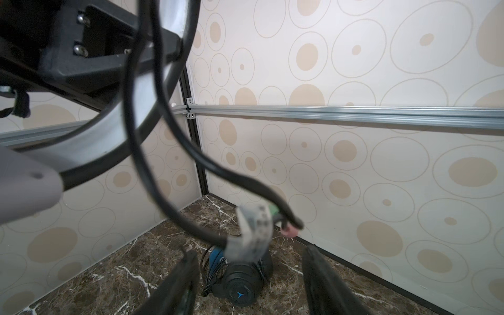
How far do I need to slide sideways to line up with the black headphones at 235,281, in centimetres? 3.6 centimetres left
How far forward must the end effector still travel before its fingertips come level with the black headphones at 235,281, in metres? 0.192 metres
